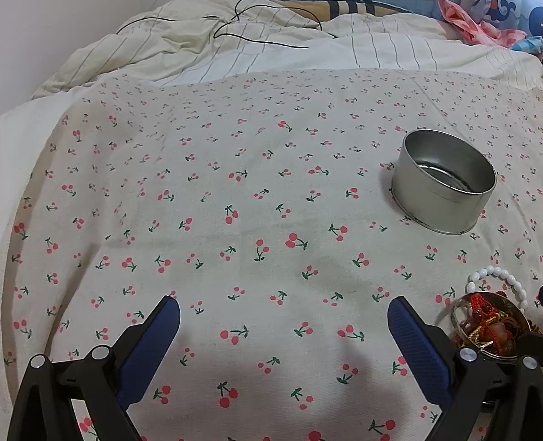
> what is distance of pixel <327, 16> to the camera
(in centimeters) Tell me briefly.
Estimated at 69.9 cm.
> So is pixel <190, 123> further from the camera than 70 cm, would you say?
No.
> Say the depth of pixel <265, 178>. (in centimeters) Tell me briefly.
Estimated at 24.7 cm.
